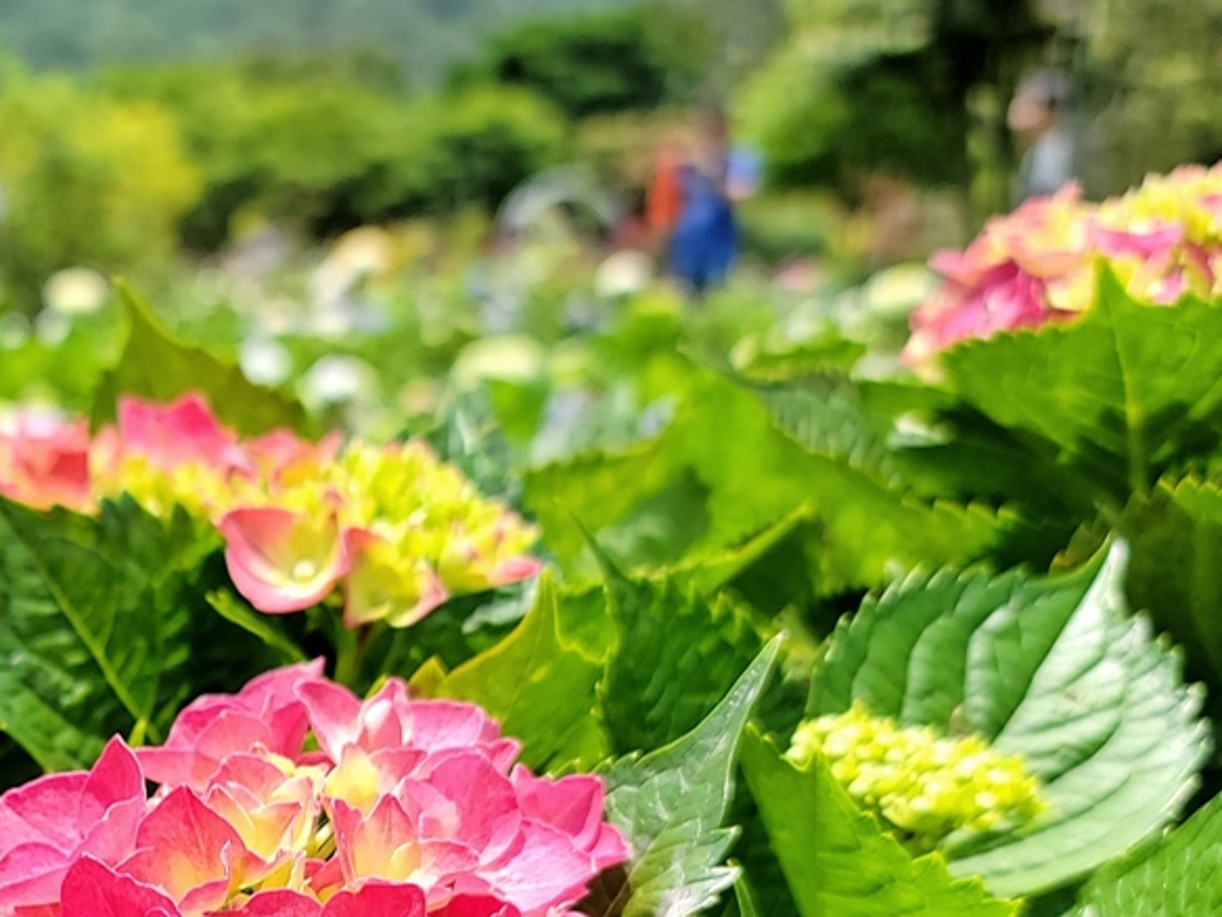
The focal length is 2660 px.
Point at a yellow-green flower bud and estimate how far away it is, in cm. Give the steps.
Pixel: (921, 773)
Opposite edges: (791, 737), (1041, 811)
Apparent span = sqrt((1041 - 791)**2 + (811 - 737)**2) = 261 px
True span ~ 5.0 cm
Depth = focal length * true span / apparent span = 2660 * 5.0 / 261 = 51.0 cm
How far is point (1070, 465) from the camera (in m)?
0.625
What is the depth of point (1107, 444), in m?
0.611
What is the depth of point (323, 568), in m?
0.576
